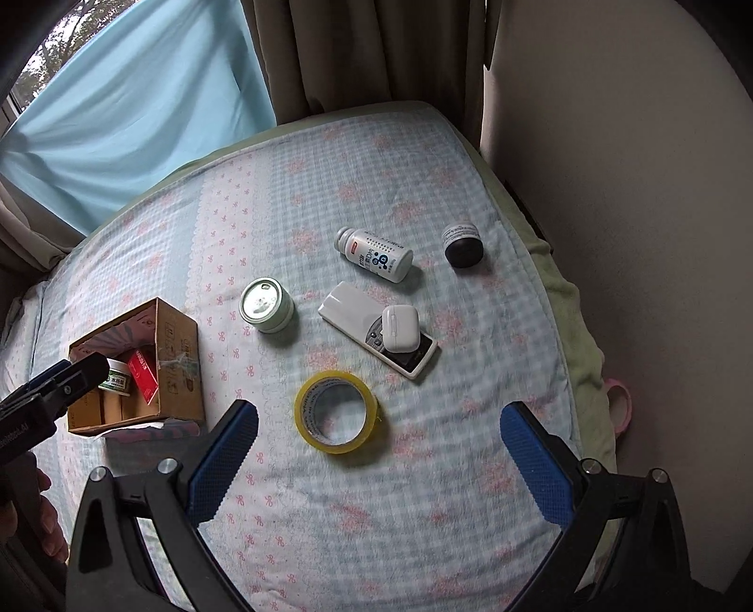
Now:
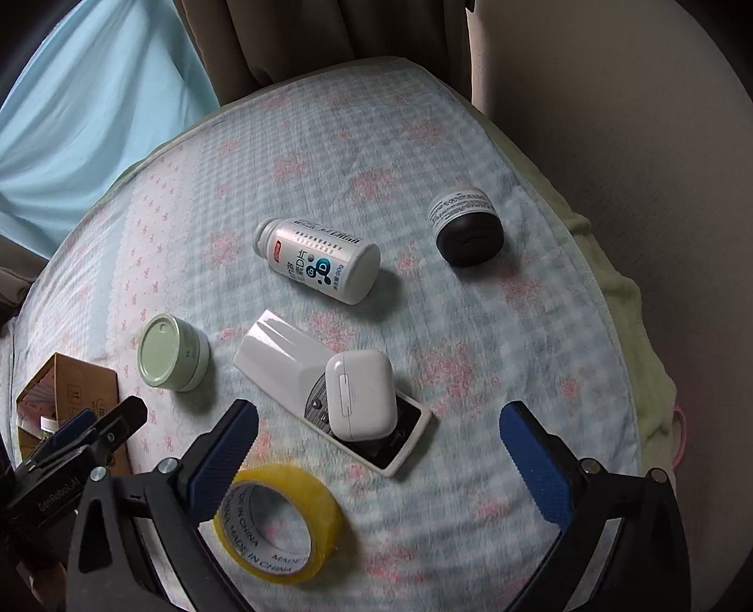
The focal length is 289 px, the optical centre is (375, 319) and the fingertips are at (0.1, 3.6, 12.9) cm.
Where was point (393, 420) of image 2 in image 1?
[418, 342]
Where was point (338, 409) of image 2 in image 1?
[389, 332]
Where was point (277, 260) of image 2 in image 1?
[353, 253]
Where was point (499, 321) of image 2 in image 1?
[477, 299]
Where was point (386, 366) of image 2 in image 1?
[416, 314]
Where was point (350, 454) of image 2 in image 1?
[391, 364]
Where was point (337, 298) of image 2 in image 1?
[388, 278]
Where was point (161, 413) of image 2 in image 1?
[246, 349]
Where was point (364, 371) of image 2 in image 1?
[405, 315]
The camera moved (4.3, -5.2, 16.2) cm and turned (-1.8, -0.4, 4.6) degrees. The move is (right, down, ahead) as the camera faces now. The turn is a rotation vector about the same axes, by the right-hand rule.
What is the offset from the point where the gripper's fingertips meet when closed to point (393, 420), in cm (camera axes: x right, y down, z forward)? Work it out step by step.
Same point in image 1: (418, 342)
Lens distortion: small
Without the rotation = (418, 342) rotated by (1.8, 0.4, -4.6) degrees = (421, 329)
Disparity in y = 329 − 420 = -91 px
Pixels from centre = 329 − 319 = 10 px
Depth = (focal length × move down − pixels from centre × move ahead) / disparity = (289 × (-5.2) − 10 × 16.2) / (-91) = (-1502.8 − 162) / (-91) = -1664.8 / (-91) = 18.3 cm
Right of the camera ≈ 1.2 cm
Down from the camera ≈ 6.7 cm
Offset = (right, down, depth) − fingertips = (1.2, 6.7, 18.3) − (0.1, 3.6, 12.9) = (1.1, 3.1, 5.4) cm
Would closing now pinch that exact spot? no
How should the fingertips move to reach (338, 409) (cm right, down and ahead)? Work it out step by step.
Same point in image 1: (389, 332)
Lens distortion: small
Without the rotation = (389, 332) rotated by (1.8, 0.4, -4.6) degrees = (392, 322)
Disparity in y = 322 − 409 = -87 px
Pixels from centre = 322 − 319 = 3 px
Depth = (focal length × move down − pixels from centre × move ahead) / disparity = (289 × (-5.2) − 3 × 16.2) / (-87) = (-1502.8 − 48.6) / (-87) = -1551.4 / (-87) = 17.8 cm
Right of the camera ≈ -2.4 cm
Down from the camera ≈ 5.8 cm
Offset = (right, down, depth) − fingertips = (-2.4, 5.8, 17.8) − (0.1, 3.6, 12.9) = (-2.5, 2.2, 4.9) cm
Would closing now pinch that exact spot? no
